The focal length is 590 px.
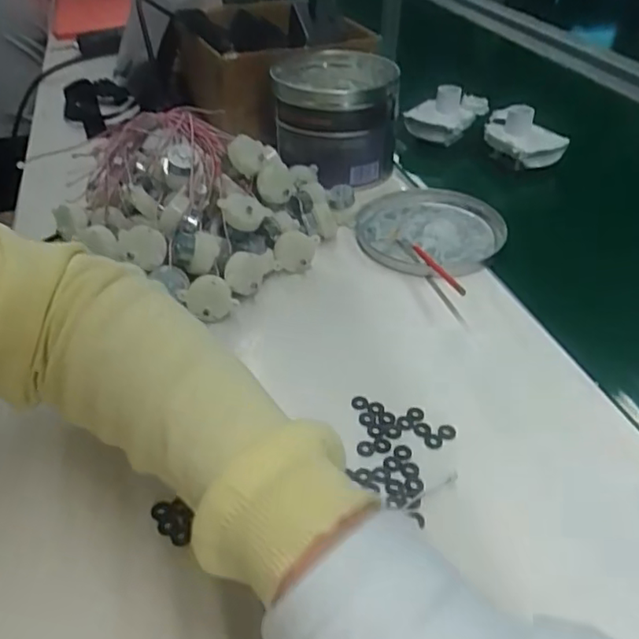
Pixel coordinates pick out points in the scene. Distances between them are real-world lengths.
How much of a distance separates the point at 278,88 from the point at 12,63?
2.242ft

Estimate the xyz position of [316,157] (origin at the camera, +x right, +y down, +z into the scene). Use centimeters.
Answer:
(-0.3, -16.3, 58.9)

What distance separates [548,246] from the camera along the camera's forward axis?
1103 millimetres

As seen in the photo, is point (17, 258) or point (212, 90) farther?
point (212, 90)

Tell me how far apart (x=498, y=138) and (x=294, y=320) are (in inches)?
14.46

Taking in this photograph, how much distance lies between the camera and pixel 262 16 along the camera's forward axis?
0.715 metres

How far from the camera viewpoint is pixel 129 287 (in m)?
0.296

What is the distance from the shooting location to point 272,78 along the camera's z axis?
1.850 feet

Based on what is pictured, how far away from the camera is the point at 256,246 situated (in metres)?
0.466

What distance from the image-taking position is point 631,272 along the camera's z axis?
1.053 meters

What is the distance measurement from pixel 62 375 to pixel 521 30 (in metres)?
1.136

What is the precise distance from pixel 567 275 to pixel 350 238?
0.756 m

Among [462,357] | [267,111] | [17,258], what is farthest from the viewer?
[267,111]

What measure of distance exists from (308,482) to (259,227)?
0.304 metres

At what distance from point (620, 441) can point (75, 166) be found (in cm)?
46.6

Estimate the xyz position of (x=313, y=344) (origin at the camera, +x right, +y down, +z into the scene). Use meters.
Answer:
(-0.004, 0.019, 0.445)

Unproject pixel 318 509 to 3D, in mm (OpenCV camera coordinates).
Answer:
(0, 65, 201)

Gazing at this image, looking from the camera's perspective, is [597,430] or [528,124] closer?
[597,430]

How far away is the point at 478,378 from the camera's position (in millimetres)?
403

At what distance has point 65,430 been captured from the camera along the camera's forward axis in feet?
1.133

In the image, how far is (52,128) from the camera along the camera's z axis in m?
0.725

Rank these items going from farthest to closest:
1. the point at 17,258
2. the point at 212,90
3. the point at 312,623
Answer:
the point at 212,90 → the point at 17,258 → the point at 312,623

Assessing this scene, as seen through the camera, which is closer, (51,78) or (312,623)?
(312,623)
